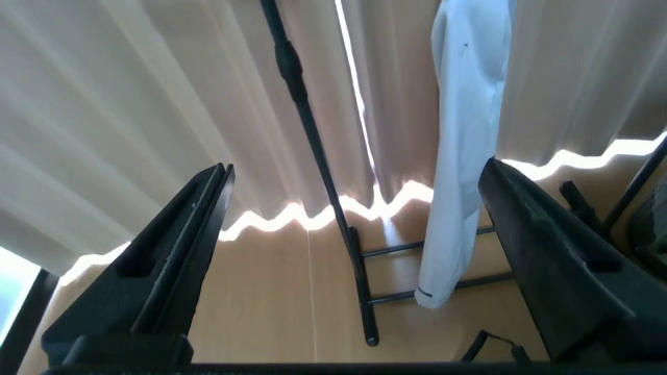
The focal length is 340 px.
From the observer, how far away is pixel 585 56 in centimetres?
79.0

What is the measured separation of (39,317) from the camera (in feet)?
4.30

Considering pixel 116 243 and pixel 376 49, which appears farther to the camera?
pixel 116 243

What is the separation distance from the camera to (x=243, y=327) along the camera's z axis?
1092 mm

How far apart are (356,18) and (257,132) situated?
1.256ft

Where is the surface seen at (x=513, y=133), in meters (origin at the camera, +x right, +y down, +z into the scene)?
(0.526, -0.152, 0.969)

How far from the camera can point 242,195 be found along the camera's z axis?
111.9 cm

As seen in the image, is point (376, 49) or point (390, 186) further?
point (390, 186)

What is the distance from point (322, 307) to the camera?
1.07 m

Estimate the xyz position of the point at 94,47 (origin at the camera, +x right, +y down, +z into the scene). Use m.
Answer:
(-0.478, -0.281, 0.672)

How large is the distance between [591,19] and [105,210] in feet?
4.65

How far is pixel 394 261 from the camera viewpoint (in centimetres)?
110.4

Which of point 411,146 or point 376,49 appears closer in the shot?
point 376,49

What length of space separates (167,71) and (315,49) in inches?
12.79

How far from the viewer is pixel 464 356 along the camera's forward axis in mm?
905

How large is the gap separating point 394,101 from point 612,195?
81.3 cm

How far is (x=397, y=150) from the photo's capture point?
1009 millimetres

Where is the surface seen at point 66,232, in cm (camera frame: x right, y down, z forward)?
(-92.2, 16.2, 115.6)

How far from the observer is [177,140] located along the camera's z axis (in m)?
0.89

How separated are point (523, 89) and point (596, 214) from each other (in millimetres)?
522

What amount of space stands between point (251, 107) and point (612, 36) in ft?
2.78
